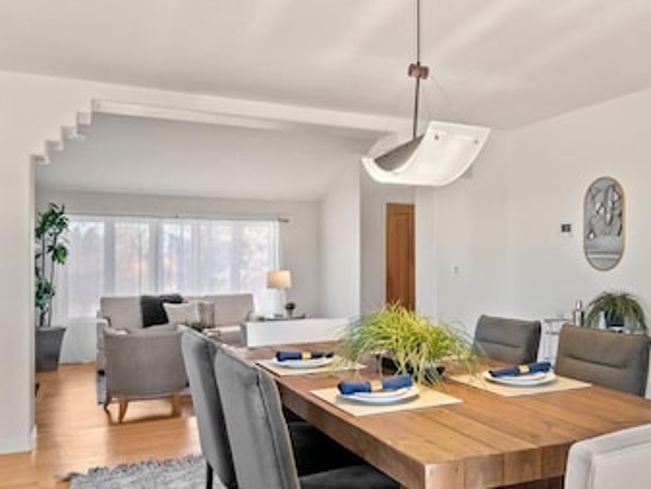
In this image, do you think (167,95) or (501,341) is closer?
(501,341)

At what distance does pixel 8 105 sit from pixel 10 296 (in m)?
1.21

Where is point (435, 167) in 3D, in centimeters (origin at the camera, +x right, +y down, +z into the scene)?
(45, -31, 262)

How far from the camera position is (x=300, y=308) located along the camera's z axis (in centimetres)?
942

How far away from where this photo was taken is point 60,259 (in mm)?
7943

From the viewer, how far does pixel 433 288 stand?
20.0ft

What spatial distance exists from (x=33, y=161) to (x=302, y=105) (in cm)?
187

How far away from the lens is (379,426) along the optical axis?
1.75 m

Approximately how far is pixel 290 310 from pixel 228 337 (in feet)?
6.14

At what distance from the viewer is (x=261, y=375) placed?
67.8 inches

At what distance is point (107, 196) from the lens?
8.67 m

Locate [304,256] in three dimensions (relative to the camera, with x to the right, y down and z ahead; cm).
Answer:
(-27, 17, 943)

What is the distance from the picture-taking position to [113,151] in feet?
25.1

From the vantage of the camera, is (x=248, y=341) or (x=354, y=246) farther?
(x=354, y=246)

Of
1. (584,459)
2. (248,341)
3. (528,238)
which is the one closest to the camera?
(584,459)

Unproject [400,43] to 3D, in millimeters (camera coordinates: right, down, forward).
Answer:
(424, -1106, 3626)

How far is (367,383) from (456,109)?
137 inches

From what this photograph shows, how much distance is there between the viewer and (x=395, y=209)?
8.73 metres

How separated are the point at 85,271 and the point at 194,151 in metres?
2.18

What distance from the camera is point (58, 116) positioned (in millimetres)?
4533

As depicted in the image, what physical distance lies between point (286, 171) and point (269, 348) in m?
5.36

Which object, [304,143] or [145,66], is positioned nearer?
[145,66]

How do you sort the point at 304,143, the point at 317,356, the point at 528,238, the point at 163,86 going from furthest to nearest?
the point at 304,143
the point at 528,238
the point at 163,86
the point at 317,356
